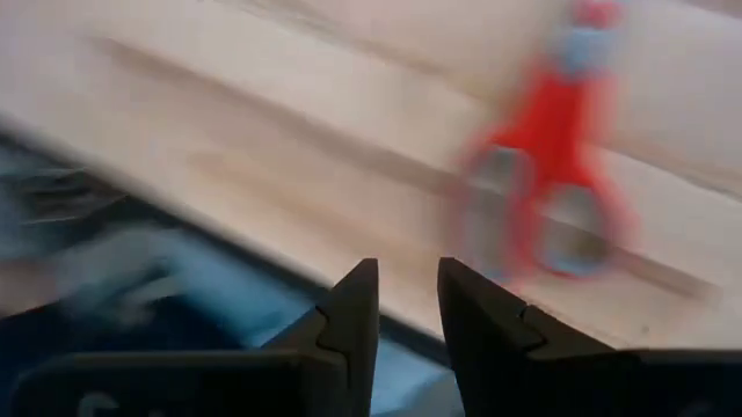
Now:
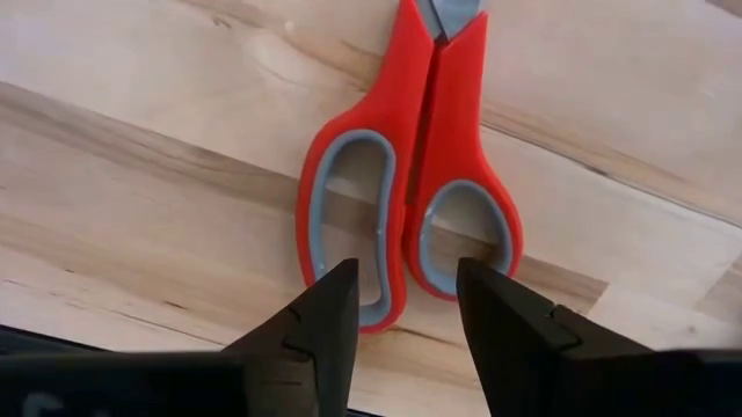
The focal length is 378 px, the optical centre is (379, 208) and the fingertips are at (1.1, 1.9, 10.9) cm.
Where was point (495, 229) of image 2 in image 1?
[604, 228]
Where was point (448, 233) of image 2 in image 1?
[570, 227]
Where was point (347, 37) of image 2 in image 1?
[494, 80]
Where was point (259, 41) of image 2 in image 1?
[429, 83]
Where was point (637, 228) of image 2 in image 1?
out of view
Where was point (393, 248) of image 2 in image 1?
[517, 237]
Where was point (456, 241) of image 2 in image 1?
[576, 234]
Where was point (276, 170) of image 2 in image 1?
[440, 169]
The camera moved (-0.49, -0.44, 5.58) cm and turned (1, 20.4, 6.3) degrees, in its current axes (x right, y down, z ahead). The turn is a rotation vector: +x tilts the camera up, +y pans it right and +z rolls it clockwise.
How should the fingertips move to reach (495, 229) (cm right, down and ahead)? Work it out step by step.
Match in image 1: (604, 228)
Lens distortion: small
With the camera's turn undone = (604, 228) rotated by (-1, -20.4, -6.3) degrees = (449, 217)
Parallax in x = 449 − 495 = -46 px
Pixels from centre = 449 − 379 = 70 px
Depth = (focal length × move right − pixels from centre × move ahead) ÷ parallax = (378 × (-0.49) − 70 × 5.58) ÷ (-46) = (-185.22 − 390.6) ÷ (-46) = -575.82 ÷ (-46) = 12.5 cm
Right of the camera = (x − centre x) × depth ÷ focal length = (495 − 379) × 12.5 ÷ 378 = 3.8 cm
Down from the camera = (y − centre y) × depth ÷ focal length = (229 − 208) × 12.5 ÷ 378 = 0.7 cm
Offset = (right, down, depth) − fingertips = (3.8, 0.7, 12.5) − (1.1, 1.9, 10.9) = (2.7, -1.2, 1.6) cm
Would the fingertips close on that exact spot? no
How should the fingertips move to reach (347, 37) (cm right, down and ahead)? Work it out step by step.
Match in image 1: (494, 80)
Lens distortion: small
With the camera's turn undone = (494, 80) rotated by (-1, -20.4, -6.3) degrees = (342, 88)
Parallax in y = 88 − 37 = 51 px
Pixels from centre = 88 − 208 = -120 px
Depth = (focal length × move down − pixels from centre × move ahead) ÷ parallax = (378 × (-0.44) − (-120) × 5.58) ÷ 51 = (-166.32 − (-669.6)) ÷ 51 = 503.28 ÷ 51 = 9.9 cm
Right of the camera = (x − centre x) × depth ÷ focal length = (347 − 379) × 9.9 ÷ 378 = -0.8 cm
Down from the camera = (y − centre y) × depth ÷ focal length = (37 − 208) × 9.9 ÷ 378 = -4.5 cm
Offset = (right, down, depth) − fingertips = (-0.8, -4.5, 9.9) − (1.1, 1.9, 10.9) = (-1.9, -6.4, -1.0) cm
Would the fingertips close on that exact spot? no
